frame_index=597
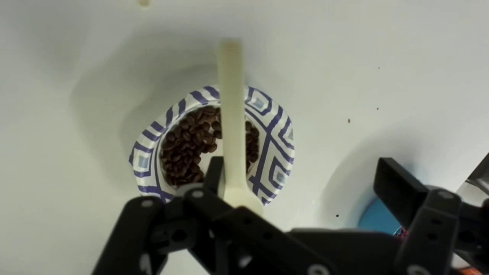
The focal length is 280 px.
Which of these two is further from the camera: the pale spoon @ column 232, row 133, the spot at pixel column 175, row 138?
The spot at pixel column 175, row 138.
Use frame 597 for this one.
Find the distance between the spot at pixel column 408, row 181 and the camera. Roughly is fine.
0.13m.
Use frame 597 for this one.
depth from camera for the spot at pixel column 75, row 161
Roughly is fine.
0.23m.
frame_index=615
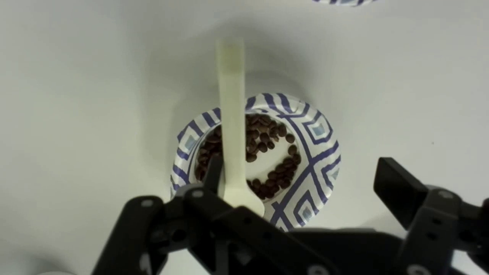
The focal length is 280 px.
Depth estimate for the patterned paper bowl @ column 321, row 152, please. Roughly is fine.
0.24m.
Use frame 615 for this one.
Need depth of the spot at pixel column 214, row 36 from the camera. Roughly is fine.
0.21m.
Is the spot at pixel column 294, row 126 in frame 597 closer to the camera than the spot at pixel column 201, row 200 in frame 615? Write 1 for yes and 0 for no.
0
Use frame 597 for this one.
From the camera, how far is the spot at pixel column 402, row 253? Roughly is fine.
0.08m.
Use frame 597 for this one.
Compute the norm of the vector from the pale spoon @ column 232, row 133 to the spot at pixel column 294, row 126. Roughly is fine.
0.16m.
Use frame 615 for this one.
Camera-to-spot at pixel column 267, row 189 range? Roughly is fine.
0.28m.
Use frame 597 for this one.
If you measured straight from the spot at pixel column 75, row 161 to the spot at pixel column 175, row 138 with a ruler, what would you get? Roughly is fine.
0.08m.
